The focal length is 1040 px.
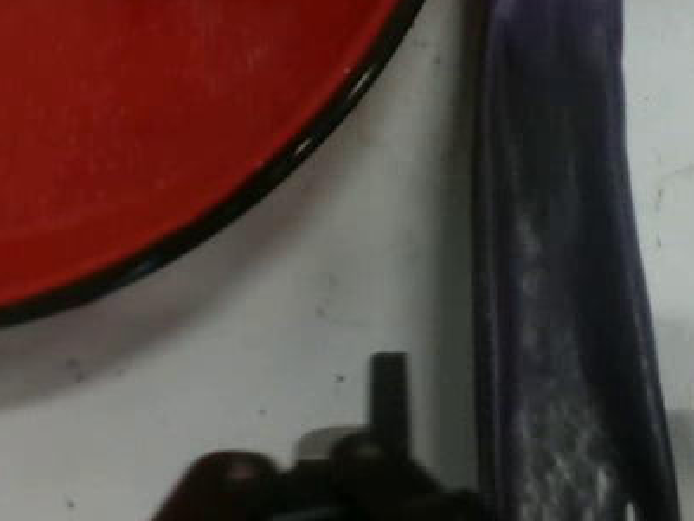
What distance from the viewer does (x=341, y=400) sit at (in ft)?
0.76

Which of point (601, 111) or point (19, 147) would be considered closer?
point (601, 111)

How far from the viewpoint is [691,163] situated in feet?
0.75

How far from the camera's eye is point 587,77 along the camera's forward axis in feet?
0.67

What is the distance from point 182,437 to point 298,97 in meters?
0.08

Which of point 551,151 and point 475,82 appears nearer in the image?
point 551,151

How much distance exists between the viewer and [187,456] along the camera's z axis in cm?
23.6

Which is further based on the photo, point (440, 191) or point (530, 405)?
point (440, 191)

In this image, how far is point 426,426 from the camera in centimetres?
22.8

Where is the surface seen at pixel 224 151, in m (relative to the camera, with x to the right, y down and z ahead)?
(-0.029, -0.026, 0.244)

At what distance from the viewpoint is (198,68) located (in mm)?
252

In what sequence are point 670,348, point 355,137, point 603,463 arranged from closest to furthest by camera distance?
point 603,463 → point 670,348 → point 355,137

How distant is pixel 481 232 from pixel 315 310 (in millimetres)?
49

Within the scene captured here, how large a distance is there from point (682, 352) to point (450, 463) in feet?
0.18

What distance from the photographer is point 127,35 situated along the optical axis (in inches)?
10.15

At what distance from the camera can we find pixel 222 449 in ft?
0.77

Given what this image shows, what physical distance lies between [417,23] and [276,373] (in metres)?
0.09

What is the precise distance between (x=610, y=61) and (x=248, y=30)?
0.09 m

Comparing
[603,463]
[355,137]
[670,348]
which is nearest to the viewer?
[603,463]

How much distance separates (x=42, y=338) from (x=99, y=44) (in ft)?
0.24

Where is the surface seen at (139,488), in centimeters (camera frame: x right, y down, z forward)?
(-4.6, 5.1, 23.7)

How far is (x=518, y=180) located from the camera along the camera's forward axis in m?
0.20

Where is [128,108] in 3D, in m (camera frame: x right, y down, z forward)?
(-0.052, -0.037, 0.254)
